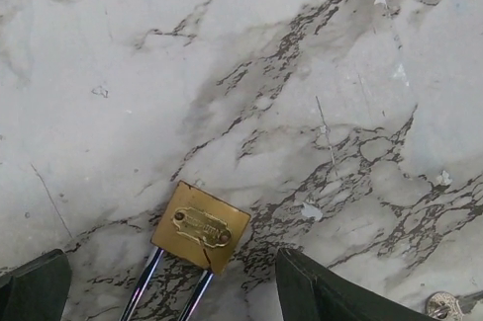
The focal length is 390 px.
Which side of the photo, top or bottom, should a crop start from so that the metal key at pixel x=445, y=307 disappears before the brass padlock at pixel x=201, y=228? bottom
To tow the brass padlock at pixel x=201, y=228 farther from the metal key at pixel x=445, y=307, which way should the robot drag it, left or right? left
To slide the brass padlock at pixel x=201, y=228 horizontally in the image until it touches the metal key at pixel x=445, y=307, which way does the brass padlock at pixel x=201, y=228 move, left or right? right
